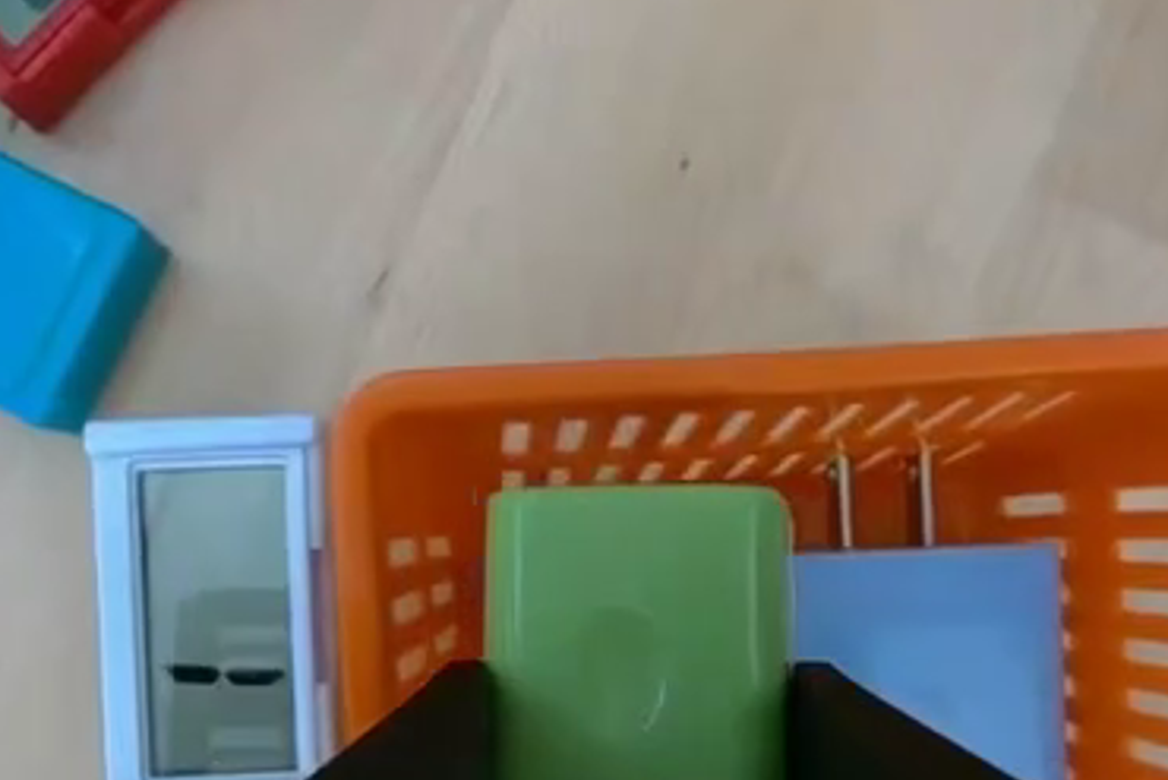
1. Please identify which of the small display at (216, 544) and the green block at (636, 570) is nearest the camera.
the green block
